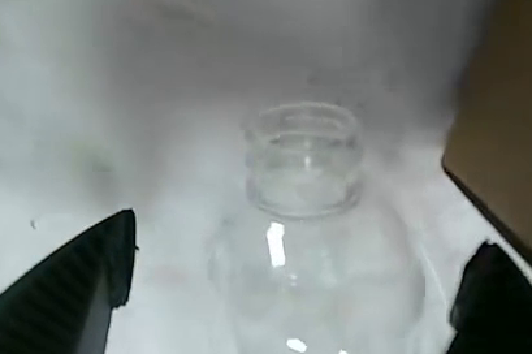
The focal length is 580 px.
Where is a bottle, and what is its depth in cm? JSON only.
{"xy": [315, 270], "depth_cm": 17.1}
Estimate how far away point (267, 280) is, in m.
0.171
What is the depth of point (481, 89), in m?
0.143
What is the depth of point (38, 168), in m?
0.150
